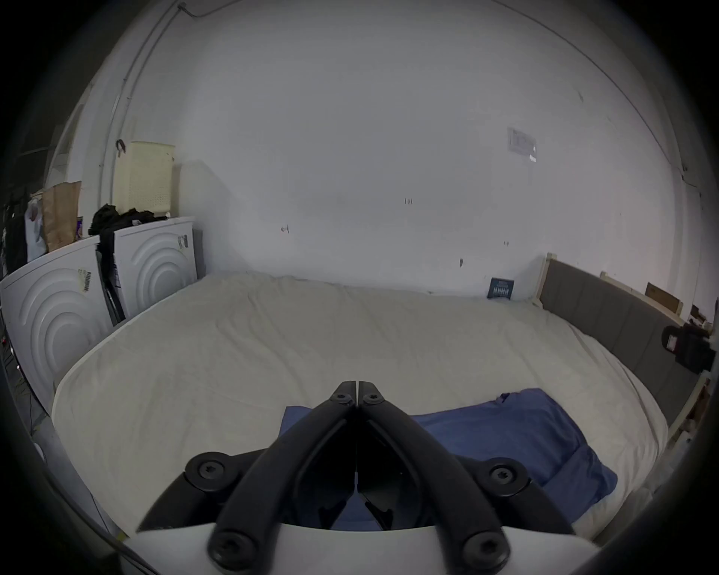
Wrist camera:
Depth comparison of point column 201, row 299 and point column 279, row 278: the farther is point column 279, row 278.
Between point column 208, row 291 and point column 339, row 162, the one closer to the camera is point column 208, row 291.
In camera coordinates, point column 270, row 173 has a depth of 100 centimeters.
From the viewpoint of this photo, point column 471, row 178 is 93 centimeters away.
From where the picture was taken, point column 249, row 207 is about 107 centimeters away.
